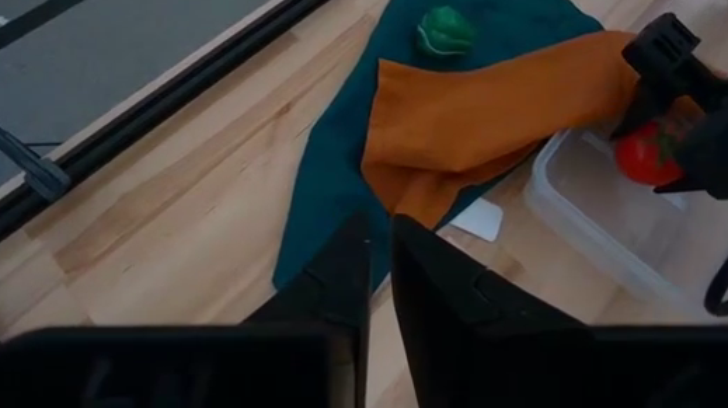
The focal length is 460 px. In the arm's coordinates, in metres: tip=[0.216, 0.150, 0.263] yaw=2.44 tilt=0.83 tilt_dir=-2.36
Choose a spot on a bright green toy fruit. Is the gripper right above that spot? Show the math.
Bright green toy fruit: at (445, 31)
Where the gripper would land: (320, 344)
Gap right in the picture ≈ 0.113 m
Gap up in the picture ≈ 0.274 m
Picture right, in the arm's axes = (cos(yaw), sin(yaw)) = (cos(2.44), sin(2.44)) = (-0.764, 0.645)
Picture up, in the arm's axes = (-sin(yaw), cos(yaw)) = (-0.645, -0.764)
Move = gap right × picture right + gap up × picture up = 0.113 × (-0.764, 0.645) + 0.274 × (-0.645, -0.764) = (-0.263, -0.136) m
Goal = tip + move = (0.216, 0.150) + (-0.263, -0.136) = (-0.047, 0.014) m
Length of the move = √((-0.263)² + (-0.136)²) = 0.296 m
Lined up (within 0.02 m)? 0.296 ≥ 0.02, so no
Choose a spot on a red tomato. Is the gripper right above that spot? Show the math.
Red tomato: at (645, 161)
Where the gripper would land: (320, 344)
Gap right in the picture ≈ 0.270 m
Gap up in the picture ≈ 0.138 m
Picture right, in the arm's axes = (cos(yaw), sin(yaw)) = (cos(2.44), sin(2.44)) = (-0.764, 0.645)
Picture up, in the arm's axes = (-sin(yaw), cos(yaw)) = (-0.645, -0.764)
Move = gap right × picture right + gap up × picture up = 0.270 × (-0.764, 0.645) + 0.138 × (-0.645, -0.764) = (-0.295, 0.069) m
Goal = tip + move = (0.216, 0.150) + (-0.295, 0.069) = (-0.079, 0.219) m
Length of the move = √((-0.295)² + 0.069²) = 0.303 m
Lined up (within 0.02 m)? 0.303 ≥ 0.02, so no
